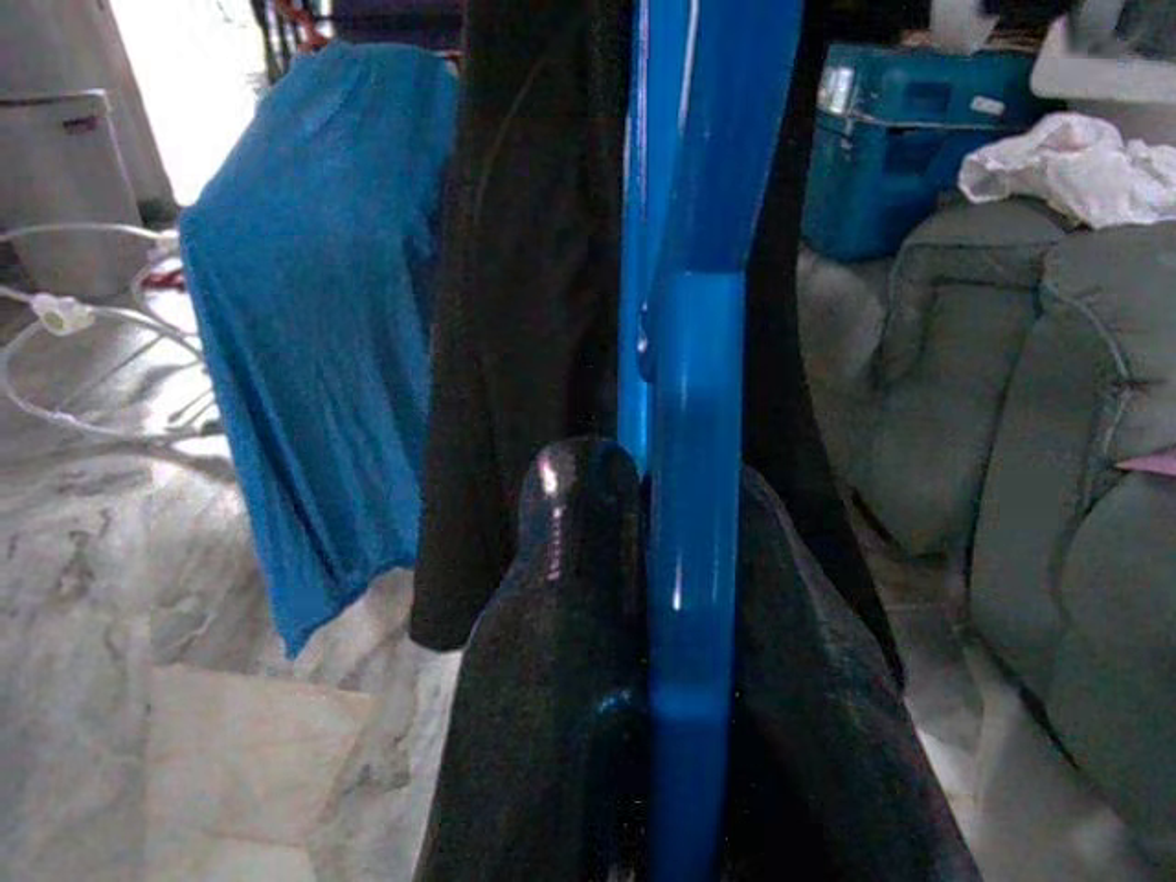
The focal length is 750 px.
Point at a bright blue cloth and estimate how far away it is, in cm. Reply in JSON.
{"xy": [307, 243], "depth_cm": 63.4}
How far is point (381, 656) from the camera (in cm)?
102.8
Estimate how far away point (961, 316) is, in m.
0.909
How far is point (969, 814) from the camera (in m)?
0.847
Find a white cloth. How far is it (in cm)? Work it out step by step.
Pixel: (1075, 164)
Opposite edges: (1063, 212), (1085, 117)
Size in the image = √((1085 - 1063)² + (212 - 117)²) = 98 px
True size ≈ 10.2 cm
Depth = focal length · true size / size in the image = 750 · 10.2 / 98 = 78.1 cm
